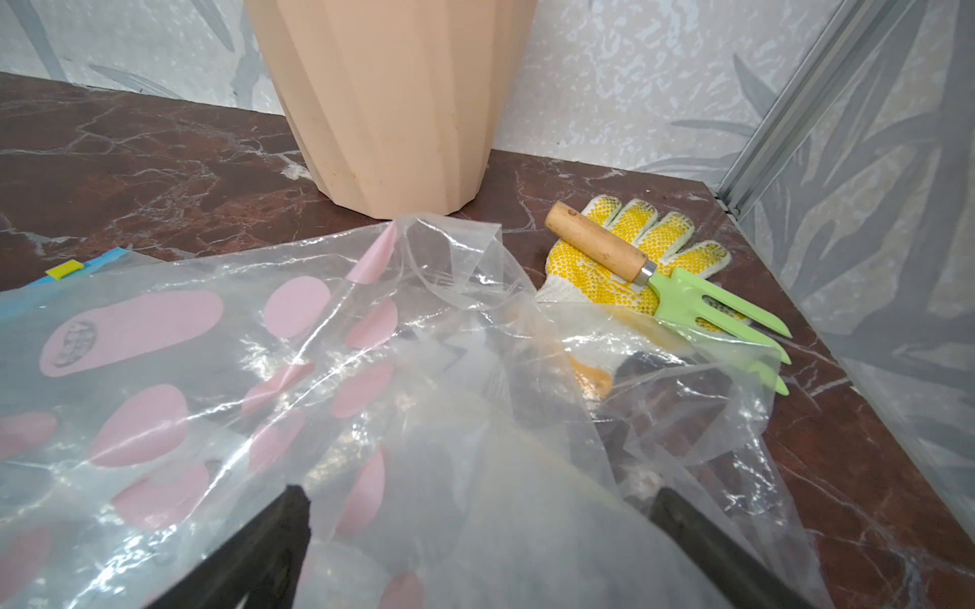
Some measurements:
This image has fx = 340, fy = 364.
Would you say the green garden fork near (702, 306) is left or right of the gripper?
Right, as far as I can tell.
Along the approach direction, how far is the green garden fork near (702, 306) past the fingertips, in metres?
It's 0.163 metres.
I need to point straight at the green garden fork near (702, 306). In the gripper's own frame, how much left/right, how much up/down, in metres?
Move 0.164 metres to the right and 0.024 metres down.
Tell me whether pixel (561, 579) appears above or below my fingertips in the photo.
Pixel (561, 579) appears below the fingertips in the photo.
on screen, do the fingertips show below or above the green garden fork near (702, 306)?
In the image, the fingertips are below the green garden fork near (702, 306).
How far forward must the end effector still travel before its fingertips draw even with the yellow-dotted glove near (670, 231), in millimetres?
244 millimetres more.
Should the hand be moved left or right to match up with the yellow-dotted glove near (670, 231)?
I'm going with right.
